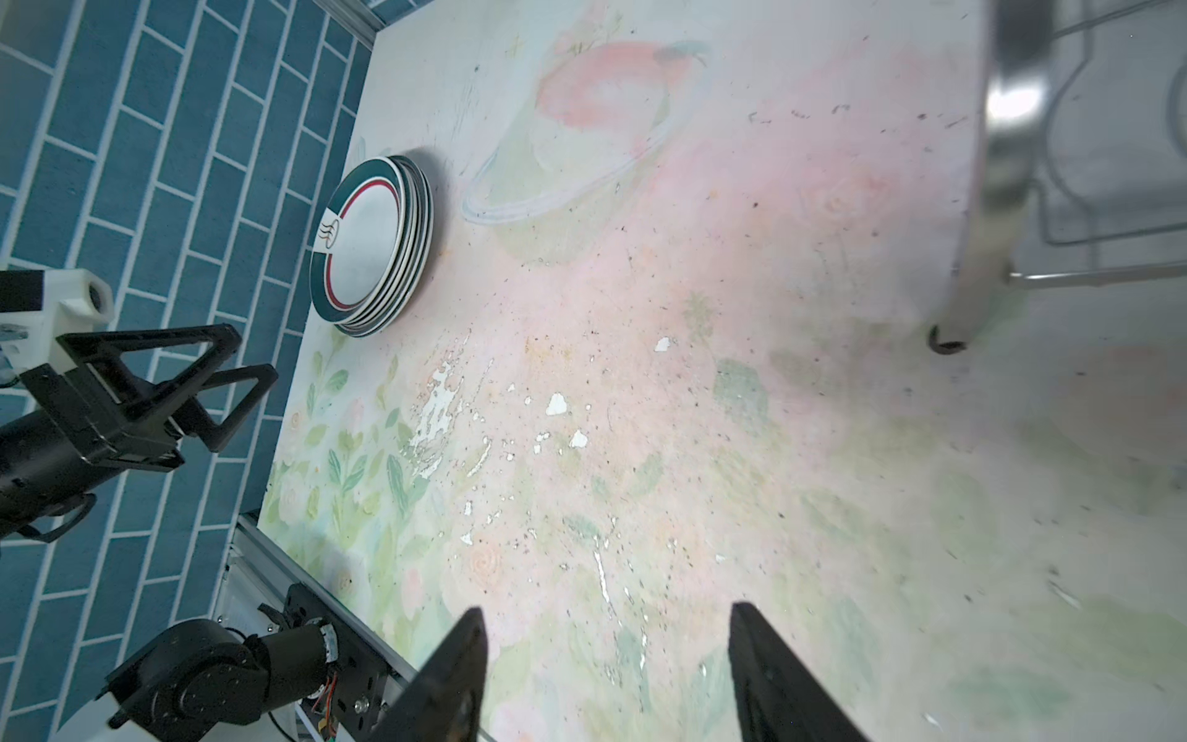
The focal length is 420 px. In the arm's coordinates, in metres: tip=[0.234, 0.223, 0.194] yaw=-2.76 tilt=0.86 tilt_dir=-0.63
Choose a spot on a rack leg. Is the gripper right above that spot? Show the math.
Rack leg: pixel (990, 192)
Going straight down, the gripper lands at: (763, 543)
Offset right in the image ≈ 0.096 m
Offset up in the image ≈ 0.109 m
Image right, in the arm's axes = (cos(yaw), sin(yaw)) = (cos(-2.76), sin(-2.76)) = (-0.928, -0.372)
Image up, in the arm's axes = (-sin(yaw), cos(yaw)) = (0.372, -0.928)
Move = offset right × image right + offset up × image up = 0.096 × (-0.928, -0.372) + 0.109 × (0.372, -0.928) = (-0.049, -0.137) m
New position = tip + move = (0.234, 0.223) + (-0.049, -0.137) = (0.185, 0.086) m
Distance to move = √((-0.049)² + (-0.137)²) = 0.145 m
Lined up (within 0.02 m)? 0.145 ≥ 0.02, so no
